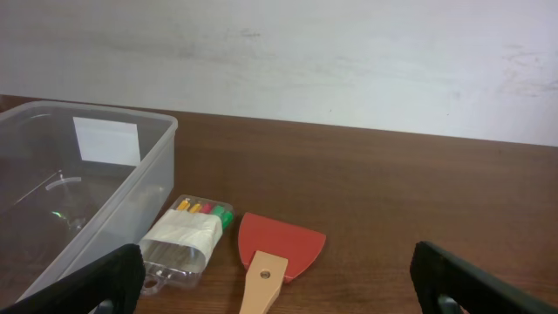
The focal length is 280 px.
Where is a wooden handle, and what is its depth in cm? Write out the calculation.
Position in the image: (268, 265)
Opposite edges: (246, 281), (279, 290)
Apparent span = sqrt((279 - 246)**2 + (290 - 281)**2) = 34 px
Real span ~ 3.1 cm
Distance = focal length * real span / apparent span = 280 * 3.1 / 34 = 25.5 cm
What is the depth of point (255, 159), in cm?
47.8
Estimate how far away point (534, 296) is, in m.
0.30
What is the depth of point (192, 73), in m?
0.58
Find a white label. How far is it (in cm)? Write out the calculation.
Position in the image: (107, 138)
Opposite edges: (77, 138), (138, 145)
Apparent span = sqrt((138 - 77)**2 + (145 - 138)**2) = 61 px
Real span ~ 8.1 cm
Distance = focal length * real span / apparent span = 280 * 8.1 / 61 = 37.2 cm
